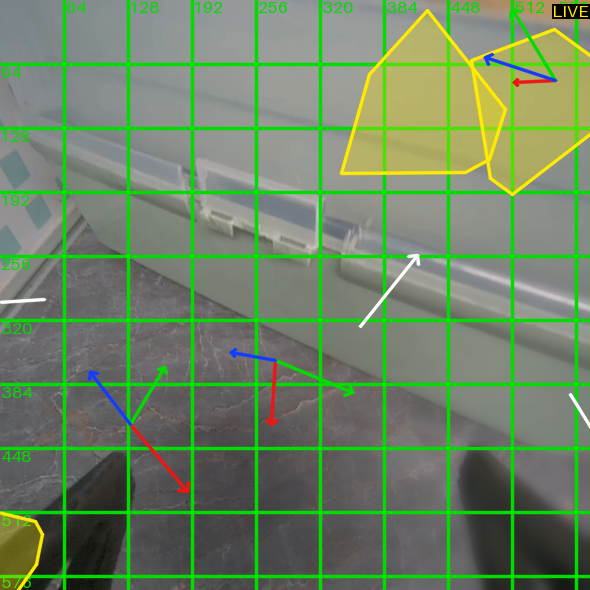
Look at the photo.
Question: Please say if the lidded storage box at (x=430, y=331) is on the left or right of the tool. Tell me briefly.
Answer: Hmm, right.

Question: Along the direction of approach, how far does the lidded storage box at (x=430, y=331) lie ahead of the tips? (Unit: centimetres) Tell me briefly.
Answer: That'd be 7.8 cm.

